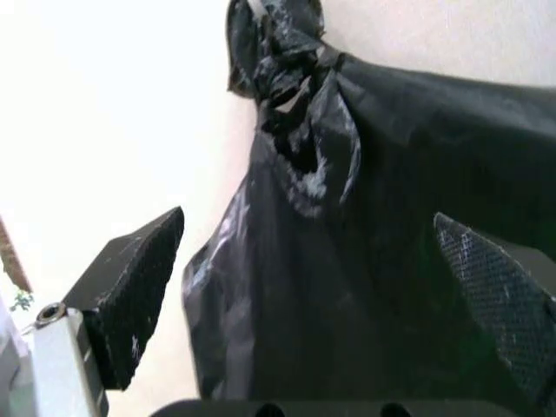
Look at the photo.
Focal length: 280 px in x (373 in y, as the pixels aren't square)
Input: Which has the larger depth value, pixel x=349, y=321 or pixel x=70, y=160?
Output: Pixel x=70, y=160 is more distant.
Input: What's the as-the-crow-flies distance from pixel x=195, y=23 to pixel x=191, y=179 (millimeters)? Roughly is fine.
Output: The distance is about 105 millimetres.
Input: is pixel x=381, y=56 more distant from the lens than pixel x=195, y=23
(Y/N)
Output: N
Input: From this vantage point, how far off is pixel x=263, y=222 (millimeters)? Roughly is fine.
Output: I'd say 203 millimetres.
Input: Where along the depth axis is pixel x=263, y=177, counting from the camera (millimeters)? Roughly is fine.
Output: It's 204 millimetres away.
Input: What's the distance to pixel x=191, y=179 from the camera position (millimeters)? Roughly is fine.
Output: Looks like 276 millimetres.
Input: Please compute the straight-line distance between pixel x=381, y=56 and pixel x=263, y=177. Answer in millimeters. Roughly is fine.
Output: Approximately 100 millimetres.
